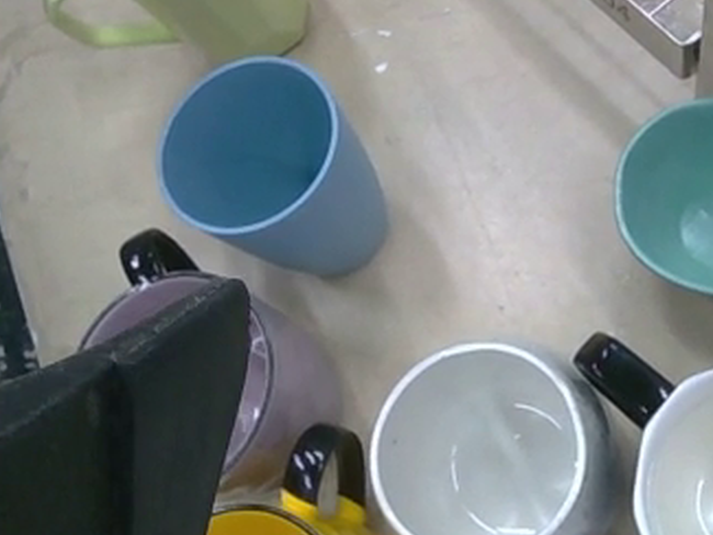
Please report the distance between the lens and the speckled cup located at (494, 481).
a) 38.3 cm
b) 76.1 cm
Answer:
a
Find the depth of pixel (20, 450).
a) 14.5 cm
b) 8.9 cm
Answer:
b
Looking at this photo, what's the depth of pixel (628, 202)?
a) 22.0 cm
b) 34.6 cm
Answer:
b
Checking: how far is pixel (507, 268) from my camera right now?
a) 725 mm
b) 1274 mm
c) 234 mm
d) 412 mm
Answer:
d
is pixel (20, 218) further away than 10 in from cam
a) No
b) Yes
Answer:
b
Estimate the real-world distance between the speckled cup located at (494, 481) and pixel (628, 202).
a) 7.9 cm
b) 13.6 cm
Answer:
b
